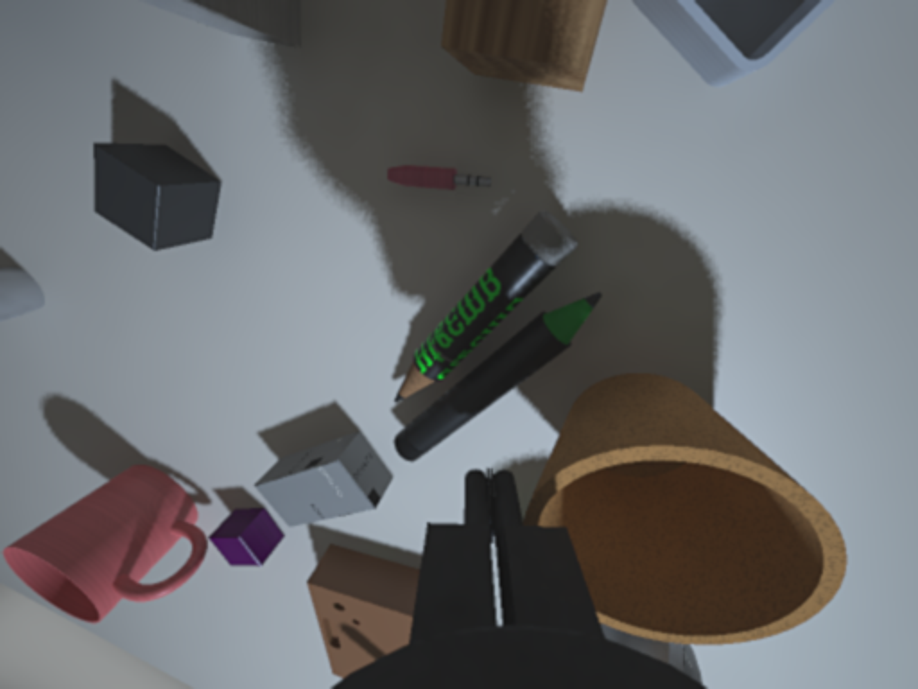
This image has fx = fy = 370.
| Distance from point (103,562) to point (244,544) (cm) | 8.8 |
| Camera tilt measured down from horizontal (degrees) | 60 |
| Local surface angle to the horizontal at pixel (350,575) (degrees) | 90 |
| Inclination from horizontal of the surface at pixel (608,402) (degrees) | 77 |
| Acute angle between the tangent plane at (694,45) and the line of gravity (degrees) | 0 |
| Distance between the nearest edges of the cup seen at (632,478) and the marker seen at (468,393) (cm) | 2.1 |
